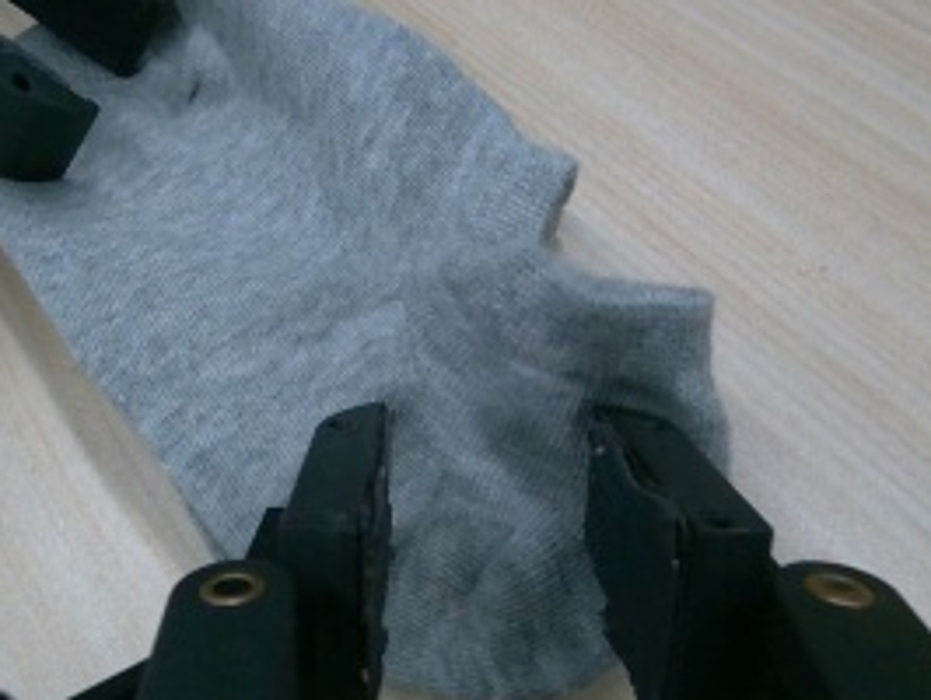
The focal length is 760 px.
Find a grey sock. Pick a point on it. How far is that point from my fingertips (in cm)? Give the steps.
Where the fingertips would meet: at (486, 464), depth ≈ 11.2 cm
Grey sock: at (285, 260), depth ≈ 12.7 cm
Forward = object depth − fingertip depth = 12.7 − 11.2 = 1.5 cm
Right of the fingertips ≈ -3.2 cm
Down from the fingertips ≈ -3.3 cm
Total distance = √(forward² + right² + down²) = √(1.5² + (-3.2)² + (-3.3)²) = 4.8 cm
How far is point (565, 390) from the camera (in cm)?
9.3
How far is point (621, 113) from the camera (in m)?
0.152
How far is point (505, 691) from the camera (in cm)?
9.7
